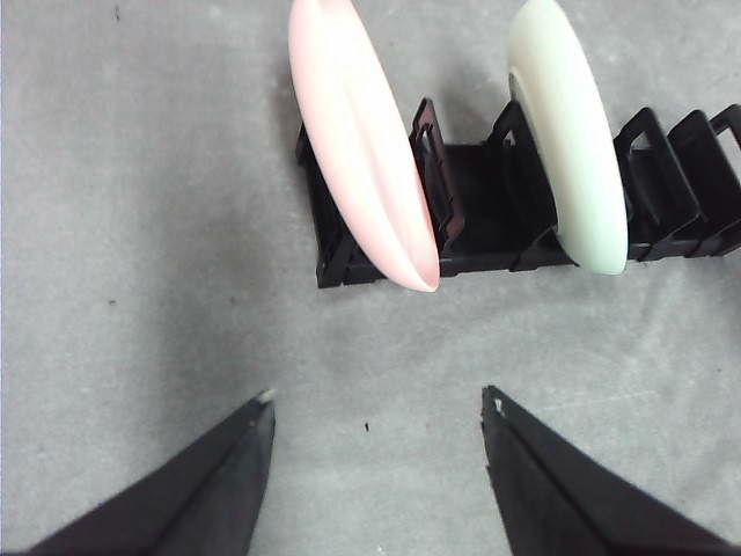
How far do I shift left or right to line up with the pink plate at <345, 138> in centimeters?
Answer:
left by 1.7 centimeters
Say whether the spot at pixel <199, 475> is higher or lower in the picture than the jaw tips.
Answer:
lower
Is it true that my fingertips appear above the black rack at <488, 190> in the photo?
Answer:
no
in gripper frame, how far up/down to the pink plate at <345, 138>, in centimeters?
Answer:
up by 4.5 centimeters
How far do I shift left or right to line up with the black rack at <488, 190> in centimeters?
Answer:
right by 9.1 centimeters
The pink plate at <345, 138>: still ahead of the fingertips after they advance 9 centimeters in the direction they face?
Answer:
yes
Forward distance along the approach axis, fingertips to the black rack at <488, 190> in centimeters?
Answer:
33.6 centimeters
